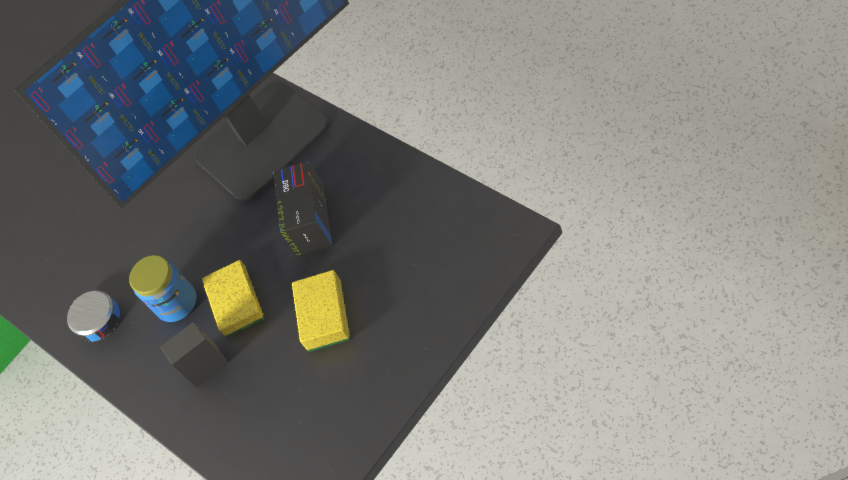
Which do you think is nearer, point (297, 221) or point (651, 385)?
point (297, 221)

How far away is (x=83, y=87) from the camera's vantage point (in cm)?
182.6

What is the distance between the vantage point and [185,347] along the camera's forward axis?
1.881 metres

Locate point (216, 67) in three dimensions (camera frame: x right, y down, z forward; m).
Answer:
(-0.346, -0.287, 1.992)

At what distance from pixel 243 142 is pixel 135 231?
0.822 feet

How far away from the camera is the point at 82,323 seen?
79.88 inches

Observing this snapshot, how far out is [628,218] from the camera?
2930 millimetres

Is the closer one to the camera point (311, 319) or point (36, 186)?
point (311, 319)

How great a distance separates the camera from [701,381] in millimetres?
2675

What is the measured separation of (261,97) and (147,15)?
1.340 ft

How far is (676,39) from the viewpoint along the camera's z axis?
3.162 metres

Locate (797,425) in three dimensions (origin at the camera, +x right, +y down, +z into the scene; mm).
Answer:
(803, 399, 2571)

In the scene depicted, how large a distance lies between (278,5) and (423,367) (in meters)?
0.658

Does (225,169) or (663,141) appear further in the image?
(663,141)

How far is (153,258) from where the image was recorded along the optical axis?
77.44 inches

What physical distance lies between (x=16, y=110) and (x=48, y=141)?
0.412ft

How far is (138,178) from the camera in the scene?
2011 millimetres
